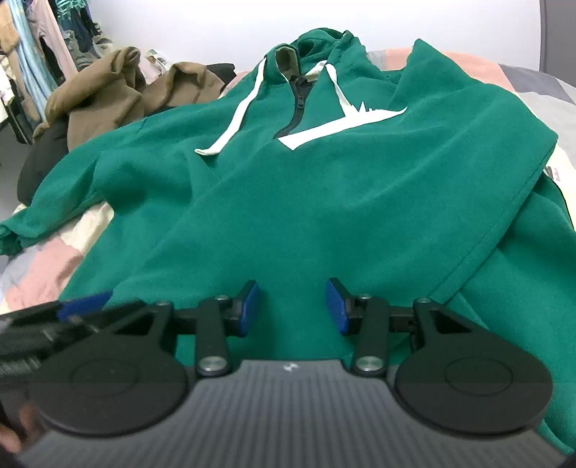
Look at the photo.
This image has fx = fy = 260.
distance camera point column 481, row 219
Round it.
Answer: 12 cm.
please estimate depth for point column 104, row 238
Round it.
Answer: 26 cm.
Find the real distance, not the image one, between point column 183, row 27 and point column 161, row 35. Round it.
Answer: 18 cm.
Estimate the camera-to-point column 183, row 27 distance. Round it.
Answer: 120 cm.
